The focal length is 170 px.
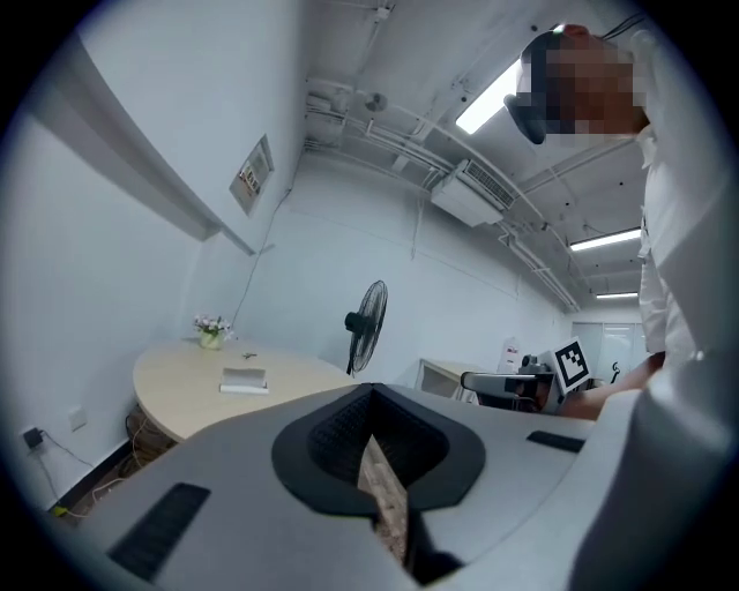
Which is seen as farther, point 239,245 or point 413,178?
point 413,178

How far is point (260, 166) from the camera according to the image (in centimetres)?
114.1

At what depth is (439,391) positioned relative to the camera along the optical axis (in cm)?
225.2

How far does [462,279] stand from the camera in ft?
8.312

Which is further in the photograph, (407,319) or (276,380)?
(407,319)

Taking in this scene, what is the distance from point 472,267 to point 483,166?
5.003ft

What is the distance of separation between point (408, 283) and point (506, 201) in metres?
1.757

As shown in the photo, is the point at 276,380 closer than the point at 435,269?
Yes

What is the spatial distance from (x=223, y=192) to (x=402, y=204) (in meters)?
2.108

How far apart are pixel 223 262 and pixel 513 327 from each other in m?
4.535

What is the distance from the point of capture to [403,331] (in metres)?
2.186

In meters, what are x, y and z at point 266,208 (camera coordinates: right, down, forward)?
(-1.052, -0.908, 1.496)

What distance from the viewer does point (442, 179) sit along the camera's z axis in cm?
203.3

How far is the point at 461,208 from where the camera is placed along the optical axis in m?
2.159

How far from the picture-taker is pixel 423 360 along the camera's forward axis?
2202mm

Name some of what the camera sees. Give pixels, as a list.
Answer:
- glasses case (245, 380)

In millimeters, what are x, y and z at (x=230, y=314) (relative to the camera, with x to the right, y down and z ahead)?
(-1403, 167, 1471)

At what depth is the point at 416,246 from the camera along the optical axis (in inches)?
90.73
